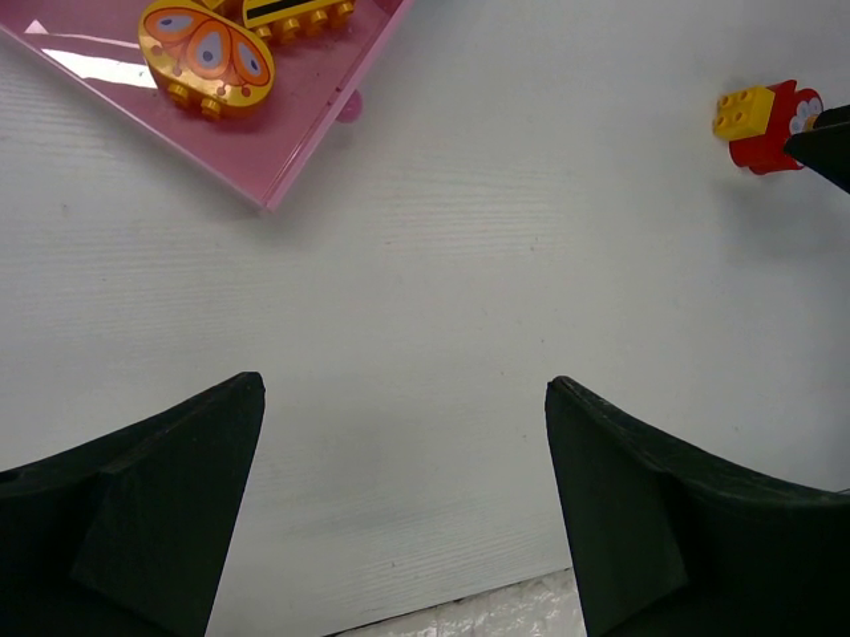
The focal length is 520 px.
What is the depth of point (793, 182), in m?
0.450
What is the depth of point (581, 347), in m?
0.395
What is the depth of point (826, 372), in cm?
50.1
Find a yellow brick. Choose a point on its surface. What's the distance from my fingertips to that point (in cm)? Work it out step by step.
Where the fingertips would meet: at (400, 385), depth: about 14.9 cm
Yellow brick: at (741, 118), depth: about 38.7 cm
Ahead = object depth - fingertip depth = 38.7 - 14.9 = 23.8 cm
Right of the fingertips: about 24.8 cm
Down from the fingertips: about -17.4 cm
Distance = sqrt(ahead^2 + right^2 + down^2) = sqrt(23.8^2 + 24.8^2 + (-17.4)^2) = 38.5 cm
